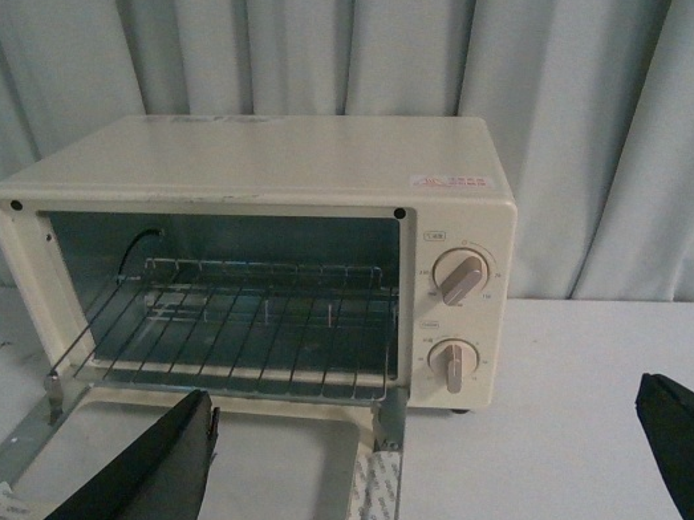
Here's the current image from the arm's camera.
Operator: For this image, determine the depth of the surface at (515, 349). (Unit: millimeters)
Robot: I'd say 522 mm.
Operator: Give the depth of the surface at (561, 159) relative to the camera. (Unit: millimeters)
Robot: Somewhere near 505 mm.
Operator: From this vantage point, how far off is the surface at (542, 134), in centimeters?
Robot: Maybe 49.1 cm.
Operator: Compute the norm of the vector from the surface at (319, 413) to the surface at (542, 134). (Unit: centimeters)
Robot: Just about 32.4 cm.
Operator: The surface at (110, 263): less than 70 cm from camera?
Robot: Yep.
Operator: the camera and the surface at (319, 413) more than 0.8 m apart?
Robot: Nope.
